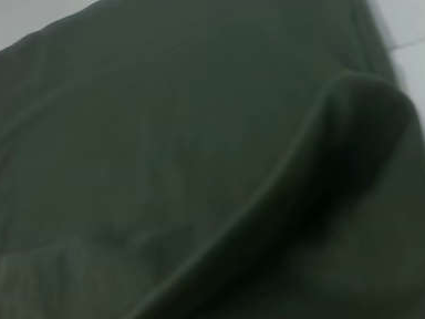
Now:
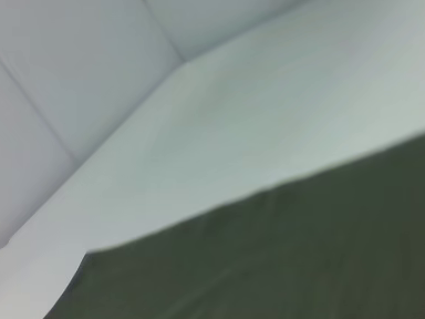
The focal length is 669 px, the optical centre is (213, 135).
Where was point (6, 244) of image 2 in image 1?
out of view
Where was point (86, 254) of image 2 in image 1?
out of view
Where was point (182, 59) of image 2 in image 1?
out of view
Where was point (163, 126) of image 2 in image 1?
out of view
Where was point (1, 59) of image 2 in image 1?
out of view
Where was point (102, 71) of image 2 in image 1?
out of view
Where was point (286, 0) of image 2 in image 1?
out of view
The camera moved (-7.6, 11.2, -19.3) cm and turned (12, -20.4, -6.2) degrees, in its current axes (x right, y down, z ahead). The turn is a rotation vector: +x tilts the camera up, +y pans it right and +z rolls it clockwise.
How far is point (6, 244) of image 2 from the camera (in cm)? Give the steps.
Match in image 1: out of view, so can't triangulate
Estimated depth ≈ 109.5 cm
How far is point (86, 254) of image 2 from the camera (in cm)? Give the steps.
Match in image 1: out of view, so can't triangulate
Estimated depth ≈ 78.3 cm
